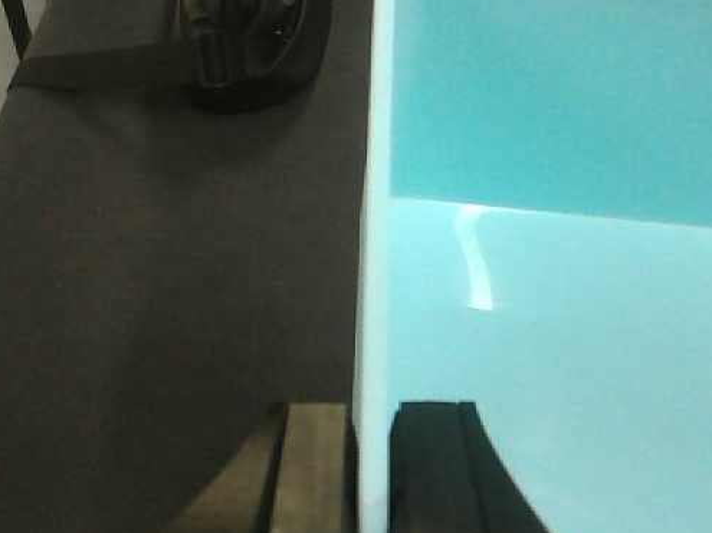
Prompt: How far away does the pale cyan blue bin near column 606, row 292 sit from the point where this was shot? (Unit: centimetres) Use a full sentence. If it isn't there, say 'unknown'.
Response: The camera sees the pale cyan blue bin near column 606, row 292 at a depth of 23.4 cm.

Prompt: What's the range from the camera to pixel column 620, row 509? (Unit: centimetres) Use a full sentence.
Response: Judging by eye, pixel column 620, row 509 is 21.6 cm from the camera.

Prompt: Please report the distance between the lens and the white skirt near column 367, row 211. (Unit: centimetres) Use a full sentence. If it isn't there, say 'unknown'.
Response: unknown

